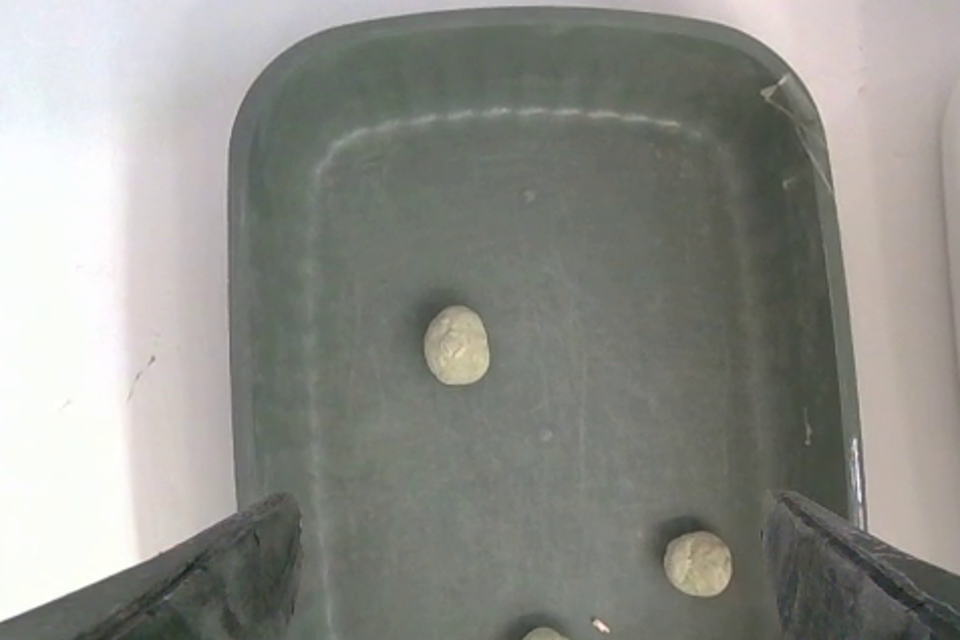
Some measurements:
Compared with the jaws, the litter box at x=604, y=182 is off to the right.
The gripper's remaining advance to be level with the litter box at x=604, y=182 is 25.8 centimeters.
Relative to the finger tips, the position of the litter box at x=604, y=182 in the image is higher.
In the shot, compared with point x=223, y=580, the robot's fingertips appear higher.
